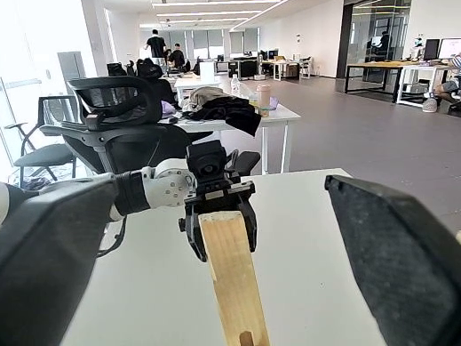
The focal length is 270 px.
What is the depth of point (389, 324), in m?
0.07
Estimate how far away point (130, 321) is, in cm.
41.1
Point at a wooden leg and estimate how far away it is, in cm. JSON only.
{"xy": [225, 234], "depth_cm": 22.6}
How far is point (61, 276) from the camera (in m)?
0.07
